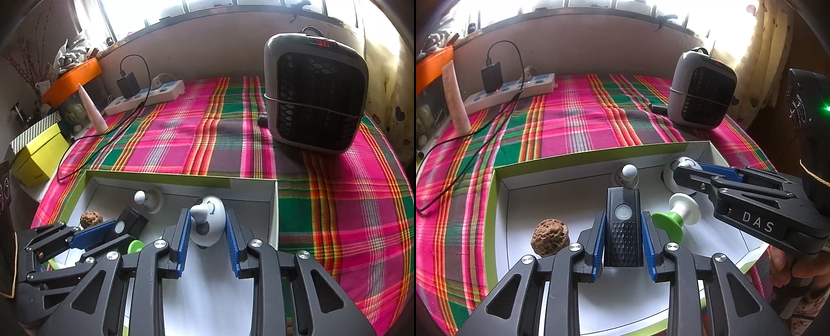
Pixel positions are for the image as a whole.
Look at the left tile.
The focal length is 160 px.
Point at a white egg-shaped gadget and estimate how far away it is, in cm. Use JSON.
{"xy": [209, 222], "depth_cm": 10.9}
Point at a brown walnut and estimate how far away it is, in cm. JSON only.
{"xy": [89, 218], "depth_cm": 13.9}
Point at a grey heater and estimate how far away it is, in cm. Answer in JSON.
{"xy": [314, 93], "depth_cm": 10.9}
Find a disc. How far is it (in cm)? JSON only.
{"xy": [142, 197], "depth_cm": 13.5}
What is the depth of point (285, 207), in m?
0.13
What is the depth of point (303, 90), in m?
0.11
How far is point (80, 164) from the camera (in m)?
0.27
